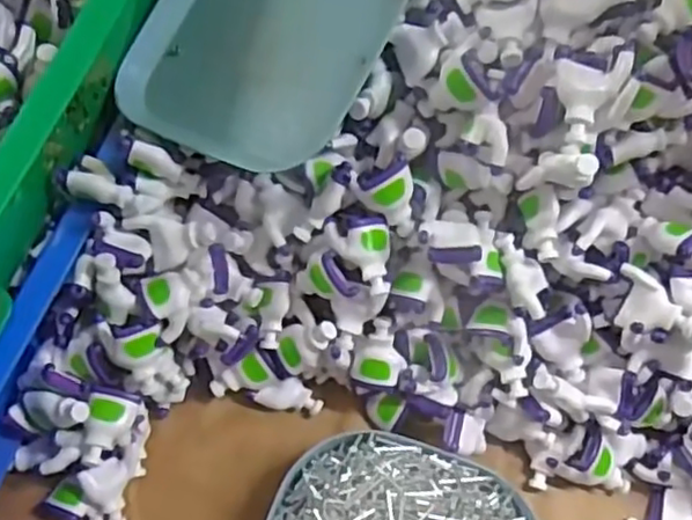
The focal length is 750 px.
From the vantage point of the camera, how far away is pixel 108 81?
40.1 centimetres

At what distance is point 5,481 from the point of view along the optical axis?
0.397m

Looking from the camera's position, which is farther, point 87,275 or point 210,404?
point 210,404

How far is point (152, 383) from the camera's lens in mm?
389

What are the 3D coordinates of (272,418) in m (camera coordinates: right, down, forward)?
(-0.042, 0.090, 0.420)

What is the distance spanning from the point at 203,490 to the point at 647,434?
0.832 feet

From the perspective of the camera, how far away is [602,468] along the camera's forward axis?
0.402 m

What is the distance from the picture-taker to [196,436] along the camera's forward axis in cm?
41.3

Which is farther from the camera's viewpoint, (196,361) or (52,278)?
(196,361)

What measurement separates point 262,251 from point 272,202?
0.088 ft

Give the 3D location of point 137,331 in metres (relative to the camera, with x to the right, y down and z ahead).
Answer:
(-0.105, 0.036, 0.373)

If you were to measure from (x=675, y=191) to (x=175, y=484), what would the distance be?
0.306 m

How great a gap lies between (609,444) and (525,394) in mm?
63

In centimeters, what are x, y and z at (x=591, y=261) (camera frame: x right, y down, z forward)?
(13.0, 0.1, 39.4)

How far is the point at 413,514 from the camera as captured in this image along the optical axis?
365mm

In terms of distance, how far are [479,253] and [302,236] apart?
0.089 meters

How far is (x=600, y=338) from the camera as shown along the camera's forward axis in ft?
1.340

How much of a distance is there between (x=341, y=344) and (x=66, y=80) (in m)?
0.186

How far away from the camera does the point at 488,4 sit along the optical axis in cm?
36.8

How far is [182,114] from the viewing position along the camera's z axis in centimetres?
38.9

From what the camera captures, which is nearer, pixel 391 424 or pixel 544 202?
pixel 544 202
